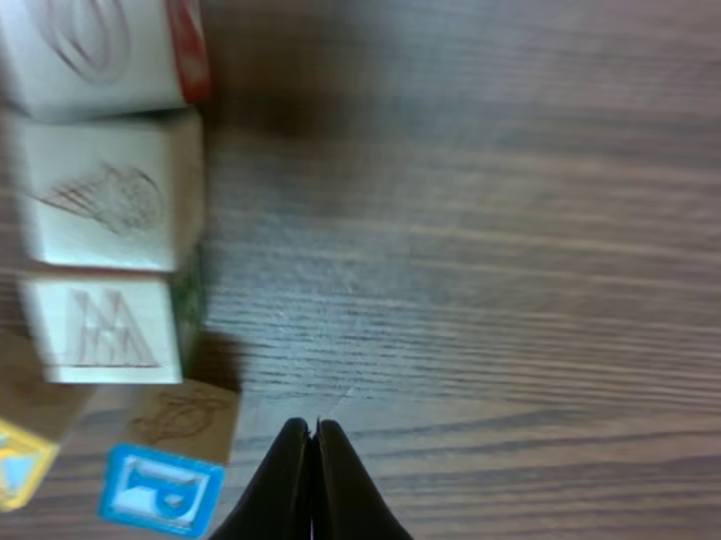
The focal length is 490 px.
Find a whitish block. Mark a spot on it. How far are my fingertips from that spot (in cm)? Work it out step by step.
Where the fingertips would meet: pixel (308, 446), depth ≈ 9.5 cm
Whitish block: pixel (108, 174), depth ≈ 9.2 cm
Forward = object depth − fingertip depth = 9.2 − 9.5 = -0.3 cm
Right of the fingertips ≈ -3.8 cm
Down from the fingertips ≈ -5.2 cm
Total distance = √(forward² + right² + down²) = √((-0.3)² + (-3.8)² + (-5.2)²) = 6.4 cm
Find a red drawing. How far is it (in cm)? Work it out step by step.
Position in the image: (81, 24)
Edge pixels: (47, 42), (129, 42)
Size in pixels = 129 − 47 = 82 px
Real size ≈ 1.4 cm
Distance = focal length × real size ÷ size in pixels = 490 × 1.4 ÷ 82 = 8.4 cm
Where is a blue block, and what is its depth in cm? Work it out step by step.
Position in the image: (161, 489)
Edge pixels: (107, 479), (217, 503)
Size in pixels = √((217 − 107)² + (503 − 479)²) = 113 px
Real size ≈ 2.9 cm
Distance = focal length × real size ÷ size in pixels = 490 × 2.9 ÷ 113 = 12.6 cm
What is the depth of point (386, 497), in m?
0.169
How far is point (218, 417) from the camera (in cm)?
14.0
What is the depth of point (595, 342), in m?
0.142
